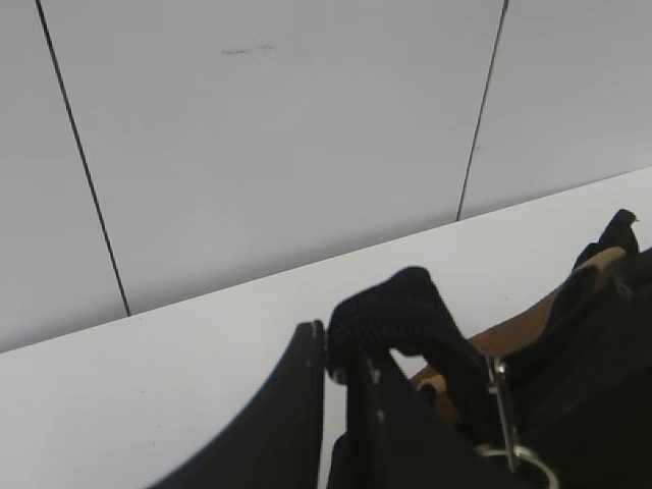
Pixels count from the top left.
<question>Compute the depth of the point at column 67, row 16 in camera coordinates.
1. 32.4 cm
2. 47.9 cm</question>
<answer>1</answer>
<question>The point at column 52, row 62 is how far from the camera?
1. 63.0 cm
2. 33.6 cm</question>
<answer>2</answer>
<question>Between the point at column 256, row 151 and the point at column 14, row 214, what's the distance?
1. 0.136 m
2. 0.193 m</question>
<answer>2</answer>
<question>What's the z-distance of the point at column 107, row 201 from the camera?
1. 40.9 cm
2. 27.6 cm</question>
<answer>1</answer>
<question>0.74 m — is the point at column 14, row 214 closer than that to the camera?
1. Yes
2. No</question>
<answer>1</answer>
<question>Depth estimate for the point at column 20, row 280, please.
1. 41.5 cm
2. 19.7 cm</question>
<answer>1</answer>
